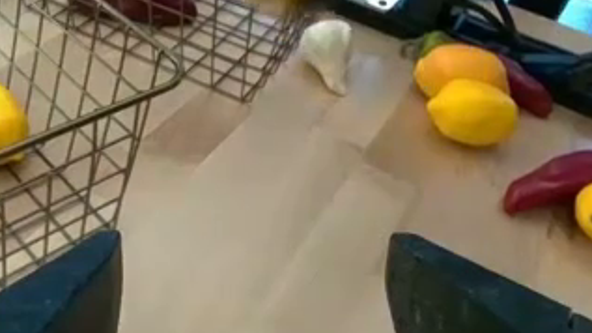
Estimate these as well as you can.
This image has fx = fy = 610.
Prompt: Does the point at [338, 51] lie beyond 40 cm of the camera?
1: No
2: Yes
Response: 2: Yes

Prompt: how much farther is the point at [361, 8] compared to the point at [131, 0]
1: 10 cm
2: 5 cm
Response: 1: 10 cm

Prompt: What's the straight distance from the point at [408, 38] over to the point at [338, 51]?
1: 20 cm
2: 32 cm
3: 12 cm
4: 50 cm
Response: 3: 12 cm

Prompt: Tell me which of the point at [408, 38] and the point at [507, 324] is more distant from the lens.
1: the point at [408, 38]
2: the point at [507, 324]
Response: 1: the point at [408, 38]

